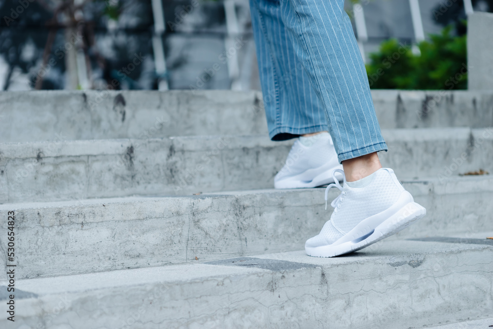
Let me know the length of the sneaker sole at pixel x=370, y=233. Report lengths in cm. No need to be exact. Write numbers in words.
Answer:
twenty-seven centimetres
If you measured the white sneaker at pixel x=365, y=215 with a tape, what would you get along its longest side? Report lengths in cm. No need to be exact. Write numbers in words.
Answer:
twenty-five centimetres
